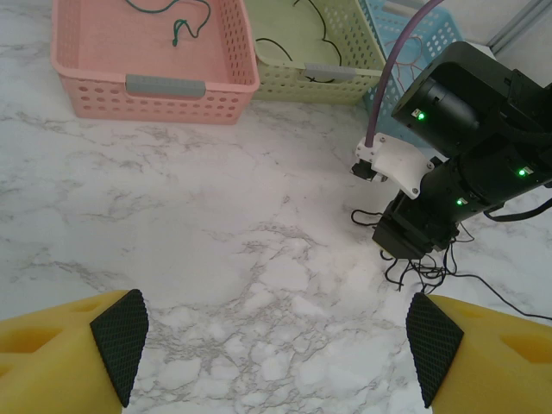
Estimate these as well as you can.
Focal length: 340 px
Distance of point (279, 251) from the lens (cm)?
Point (279, 251) is at a depth of 39.9 cm.

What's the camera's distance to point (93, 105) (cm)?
The estimated depth of point (93, 105) from the camera is 36.8 cm.

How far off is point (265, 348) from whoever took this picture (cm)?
Point (265, 348) lies at roughly 34.6 cm from the camera.

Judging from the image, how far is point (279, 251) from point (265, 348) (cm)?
Point (279, 251) and point (265, 348) sit about 10.9 cm from each other.

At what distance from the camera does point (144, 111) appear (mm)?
The z-distance from the camera to point (144, 111) is 392 mm.

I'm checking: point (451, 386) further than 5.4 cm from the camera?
Yes.

